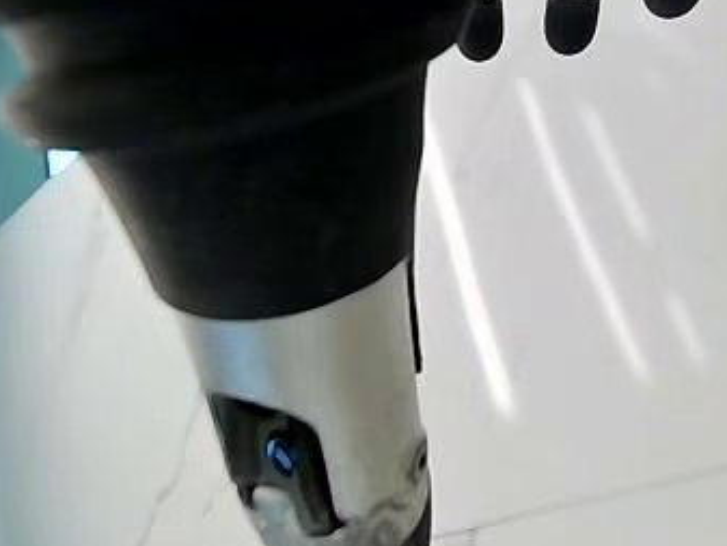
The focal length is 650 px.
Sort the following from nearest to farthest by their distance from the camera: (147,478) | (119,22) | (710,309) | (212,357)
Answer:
1. (119,22)
2. (212,357)
3. (710,309)
4. (147,478)

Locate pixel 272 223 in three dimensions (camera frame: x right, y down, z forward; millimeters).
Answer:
(-9, -5, 64)

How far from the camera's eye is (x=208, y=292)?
67mm

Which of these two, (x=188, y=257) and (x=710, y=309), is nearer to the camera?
(x=188, y=257)

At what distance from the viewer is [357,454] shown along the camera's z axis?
0.263 ft

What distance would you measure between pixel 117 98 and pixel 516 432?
0.784m

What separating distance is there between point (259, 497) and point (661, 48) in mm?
708

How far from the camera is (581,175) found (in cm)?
71.8

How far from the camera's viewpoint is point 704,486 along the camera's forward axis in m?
0.653

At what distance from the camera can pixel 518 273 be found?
77.3 centimetres

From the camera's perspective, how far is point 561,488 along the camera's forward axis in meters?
0.750

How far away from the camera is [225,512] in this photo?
102.3 centimetres

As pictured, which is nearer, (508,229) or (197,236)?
(197,236)

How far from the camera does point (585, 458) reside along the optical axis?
729 millimetres

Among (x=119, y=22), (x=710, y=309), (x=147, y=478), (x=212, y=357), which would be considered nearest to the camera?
(x=119, y=22)

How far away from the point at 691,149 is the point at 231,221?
68.4cm

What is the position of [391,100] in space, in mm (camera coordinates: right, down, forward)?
(3, -18, 65)

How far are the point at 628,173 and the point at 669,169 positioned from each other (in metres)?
0.043

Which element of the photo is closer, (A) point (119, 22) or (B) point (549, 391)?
(A) point (119, 22)

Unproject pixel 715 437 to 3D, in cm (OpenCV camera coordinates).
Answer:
(35.1, 16.3, 64.3)

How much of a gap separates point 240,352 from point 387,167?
0.025 meters

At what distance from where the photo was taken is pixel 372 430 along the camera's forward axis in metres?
0.081

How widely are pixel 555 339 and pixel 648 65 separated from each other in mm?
322
